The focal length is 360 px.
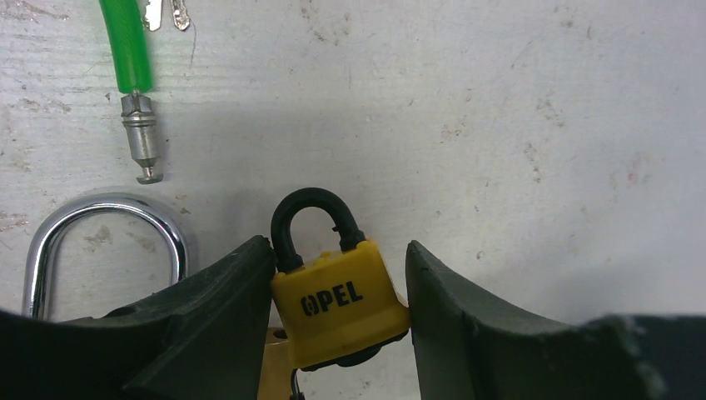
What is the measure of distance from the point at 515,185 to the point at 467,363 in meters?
0.186

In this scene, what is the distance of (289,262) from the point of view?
0.429 ft

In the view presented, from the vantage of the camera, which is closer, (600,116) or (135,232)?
(135,232)

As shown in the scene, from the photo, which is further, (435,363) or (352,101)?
(352,101)

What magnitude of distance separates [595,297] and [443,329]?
274 millimetres

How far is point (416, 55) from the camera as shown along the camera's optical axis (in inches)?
7.12

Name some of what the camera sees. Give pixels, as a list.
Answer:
- green cable (126, 42)

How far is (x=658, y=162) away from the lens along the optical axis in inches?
11.14

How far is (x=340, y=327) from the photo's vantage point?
0.125 m

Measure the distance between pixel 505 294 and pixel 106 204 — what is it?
0.235 meters

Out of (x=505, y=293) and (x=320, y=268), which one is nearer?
(x=320, y=268)

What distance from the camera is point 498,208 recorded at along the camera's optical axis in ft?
0.739

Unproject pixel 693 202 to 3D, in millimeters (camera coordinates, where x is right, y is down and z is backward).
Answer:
(304, -2, -316)

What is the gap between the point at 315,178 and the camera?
0.173m

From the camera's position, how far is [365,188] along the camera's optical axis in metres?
0.185

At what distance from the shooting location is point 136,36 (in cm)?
12.7

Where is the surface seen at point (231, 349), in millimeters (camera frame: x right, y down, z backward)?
(-31, 38, -94)
